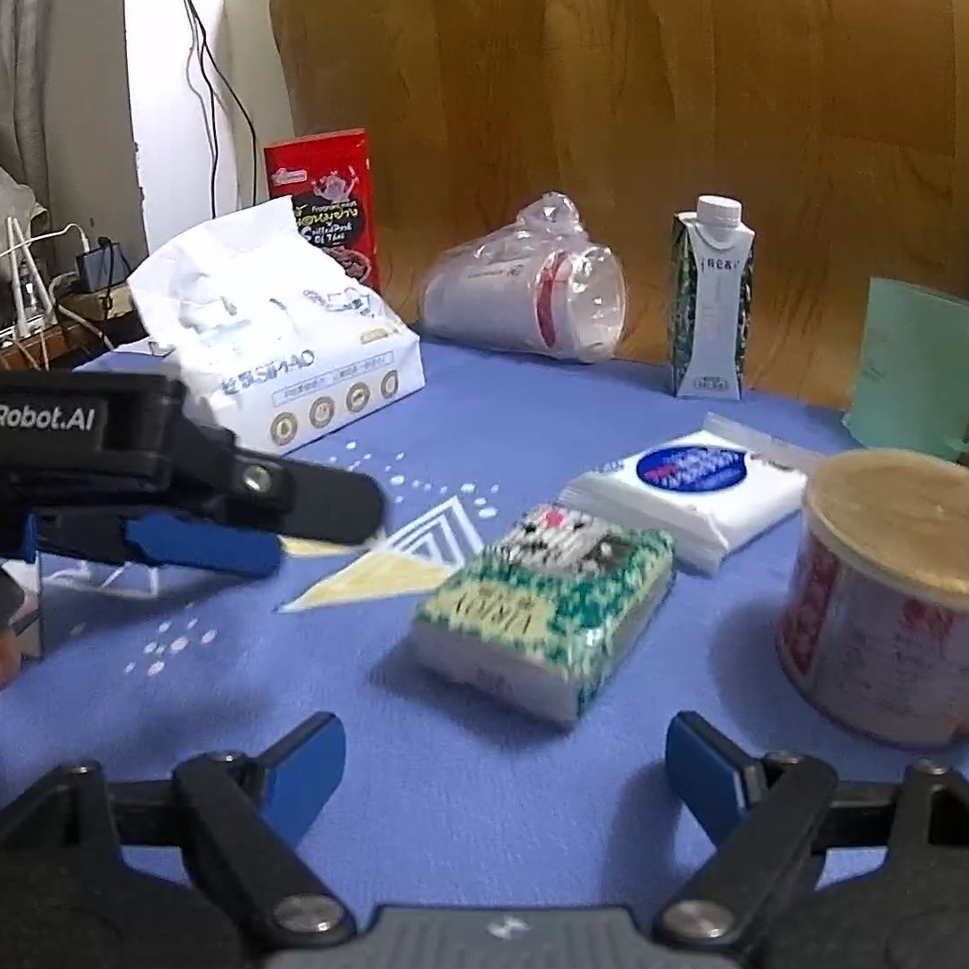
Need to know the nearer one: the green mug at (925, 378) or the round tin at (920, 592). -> The round tin
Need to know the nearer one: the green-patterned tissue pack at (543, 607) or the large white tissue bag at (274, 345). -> The green-patterned tissue pack
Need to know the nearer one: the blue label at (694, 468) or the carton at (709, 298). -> The blue label
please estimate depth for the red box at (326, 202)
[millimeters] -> About 481 millimeters
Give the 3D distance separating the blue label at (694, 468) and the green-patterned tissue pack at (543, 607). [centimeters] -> About 12.7 centimeters
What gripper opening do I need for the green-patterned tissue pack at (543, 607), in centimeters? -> About 5.4 centimeters
